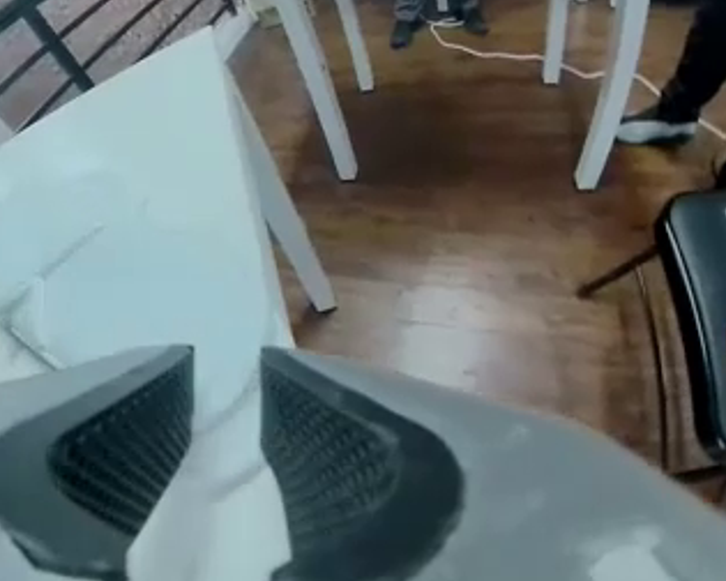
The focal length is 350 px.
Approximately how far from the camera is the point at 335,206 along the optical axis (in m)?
1.119

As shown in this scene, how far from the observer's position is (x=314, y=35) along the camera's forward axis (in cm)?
69.4

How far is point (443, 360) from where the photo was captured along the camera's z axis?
89.5 centimetres

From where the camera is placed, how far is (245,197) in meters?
0.183

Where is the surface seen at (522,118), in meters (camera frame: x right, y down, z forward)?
(0.588, -0.542, 1.155)

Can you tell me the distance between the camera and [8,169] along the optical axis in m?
0.267

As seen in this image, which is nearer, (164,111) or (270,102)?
(164,111)

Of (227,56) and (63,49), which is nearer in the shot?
(63,49)

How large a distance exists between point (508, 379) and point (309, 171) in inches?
34.39

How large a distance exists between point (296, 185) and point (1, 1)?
422.8cm

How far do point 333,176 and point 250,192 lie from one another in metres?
1.037

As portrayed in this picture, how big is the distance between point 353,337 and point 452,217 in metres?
0.438

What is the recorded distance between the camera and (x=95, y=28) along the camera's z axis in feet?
6.420

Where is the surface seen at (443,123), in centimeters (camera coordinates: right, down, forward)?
(31.8, -56.6, 120.1)

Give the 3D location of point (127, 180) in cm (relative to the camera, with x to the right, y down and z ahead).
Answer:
(-17.2, -7.4, 21.0)

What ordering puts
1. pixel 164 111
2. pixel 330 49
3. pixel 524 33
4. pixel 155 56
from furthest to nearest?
pixel 330 49 > pixel 524 33 > pixel 155 56 > pixel 164 111

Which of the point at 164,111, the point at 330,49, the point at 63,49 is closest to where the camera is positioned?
the point at 164,111

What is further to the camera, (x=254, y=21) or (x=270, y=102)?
(x=254, y=21)

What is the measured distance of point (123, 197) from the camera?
7.95 inches

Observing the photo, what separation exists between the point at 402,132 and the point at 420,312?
2.155ft

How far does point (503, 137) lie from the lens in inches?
44.78

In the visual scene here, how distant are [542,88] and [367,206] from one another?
825 mm

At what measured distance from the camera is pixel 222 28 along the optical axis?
1.777m
